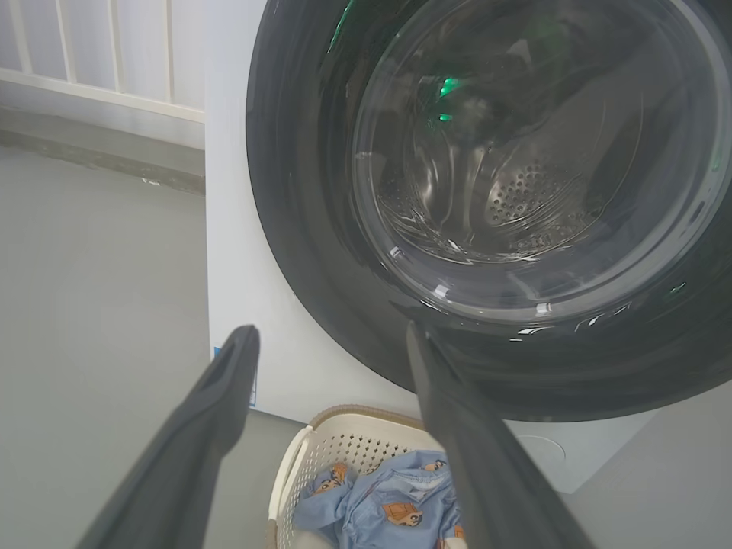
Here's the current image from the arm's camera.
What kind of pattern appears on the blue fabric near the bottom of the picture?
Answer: Brown cartoon animal figures
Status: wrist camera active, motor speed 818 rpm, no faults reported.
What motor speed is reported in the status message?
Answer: 818 rpm
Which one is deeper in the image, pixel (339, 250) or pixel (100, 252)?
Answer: Pixel (100, 252)
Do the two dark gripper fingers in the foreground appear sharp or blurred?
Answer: Blurred
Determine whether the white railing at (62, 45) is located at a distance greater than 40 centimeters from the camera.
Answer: Yes
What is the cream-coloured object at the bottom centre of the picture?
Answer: A laundry basket
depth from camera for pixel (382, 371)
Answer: 44.1 centimeters
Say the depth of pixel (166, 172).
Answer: 107.0 centimeters
